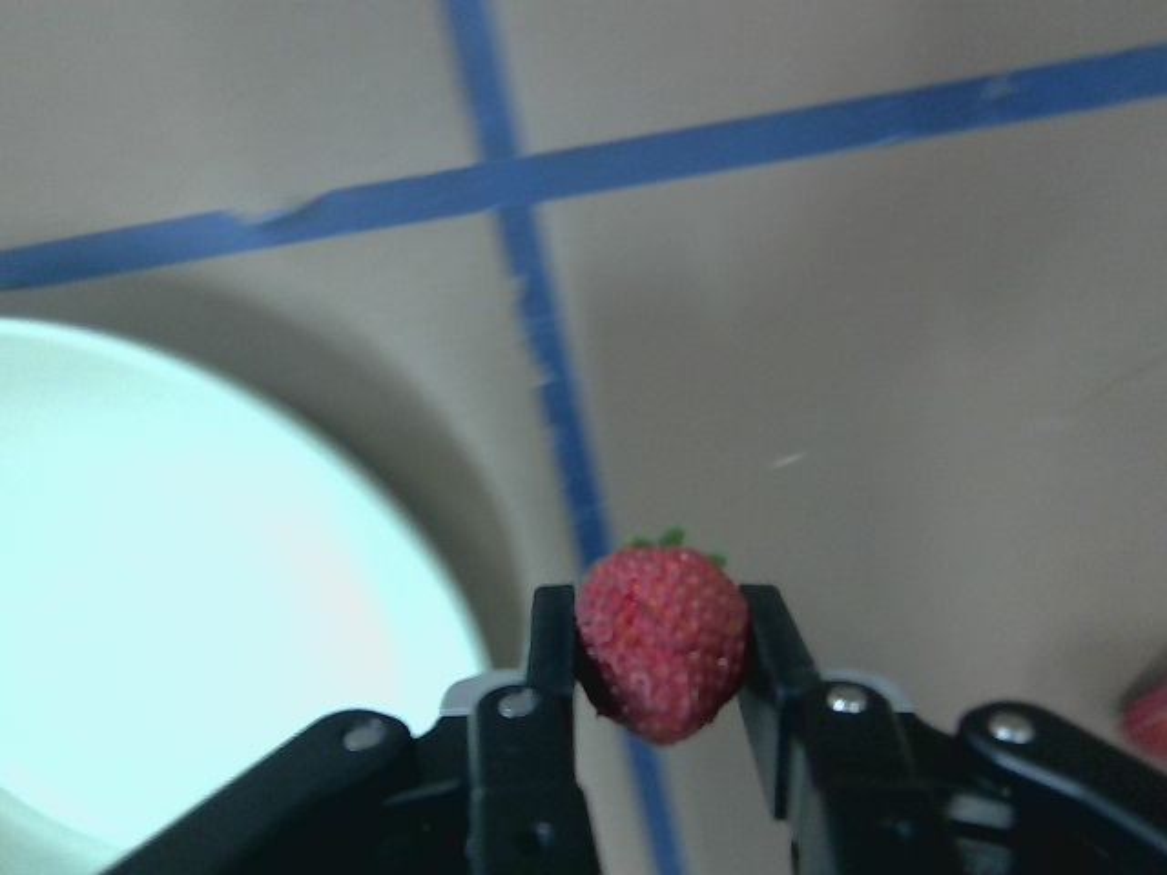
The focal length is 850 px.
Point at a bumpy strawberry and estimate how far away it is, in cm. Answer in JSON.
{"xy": [662, 620], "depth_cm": 13.4}
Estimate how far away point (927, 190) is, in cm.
17.5
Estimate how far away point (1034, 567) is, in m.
0.206
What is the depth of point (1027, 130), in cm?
16.9
